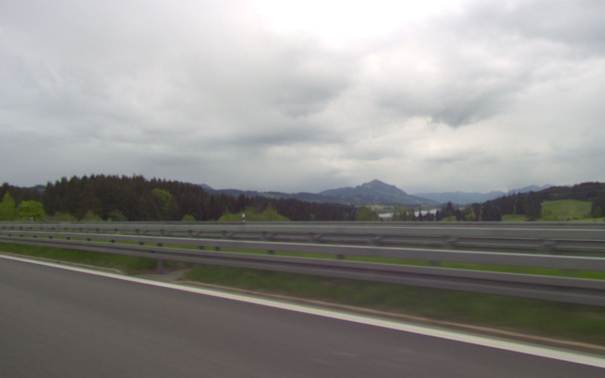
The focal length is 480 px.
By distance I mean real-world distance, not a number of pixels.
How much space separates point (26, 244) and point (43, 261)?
13.3 ft

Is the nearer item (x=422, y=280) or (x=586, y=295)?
(x=586, y=295)

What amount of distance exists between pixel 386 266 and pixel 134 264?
8506mm

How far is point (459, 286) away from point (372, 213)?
31.9 m

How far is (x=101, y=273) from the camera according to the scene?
47.2 ft

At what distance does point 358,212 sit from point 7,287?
30.1 metres

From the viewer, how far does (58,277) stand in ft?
44.3

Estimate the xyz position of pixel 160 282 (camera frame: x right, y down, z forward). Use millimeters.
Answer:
(-3450, 2253, 12125)

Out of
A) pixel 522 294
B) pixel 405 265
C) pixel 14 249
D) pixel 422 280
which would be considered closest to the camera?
pixel 522 294

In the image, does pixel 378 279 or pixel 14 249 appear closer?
pixel 378 279

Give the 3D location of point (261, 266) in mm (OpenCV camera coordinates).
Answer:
(-809, 1540, 9797)

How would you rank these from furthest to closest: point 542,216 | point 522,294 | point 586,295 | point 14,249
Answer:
point 542,216 > point 14,249 > point 522,294 > point 586,295

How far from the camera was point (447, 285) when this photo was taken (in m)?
6.60

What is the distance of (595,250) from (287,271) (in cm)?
554

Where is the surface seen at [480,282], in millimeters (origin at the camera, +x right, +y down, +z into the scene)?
(2464, 1251, 6349)

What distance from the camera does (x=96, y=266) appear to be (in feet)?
50.1

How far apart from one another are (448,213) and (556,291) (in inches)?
1105

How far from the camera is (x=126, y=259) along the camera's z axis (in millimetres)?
15490

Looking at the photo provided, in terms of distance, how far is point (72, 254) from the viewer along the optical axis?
57.0 ft

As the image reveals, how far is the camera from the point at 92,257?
16.5m

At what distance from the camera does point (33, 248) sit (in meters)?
21.9

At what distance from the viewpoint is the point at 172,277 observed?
43.7ft

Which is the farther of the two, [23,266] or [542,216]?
[542,216]
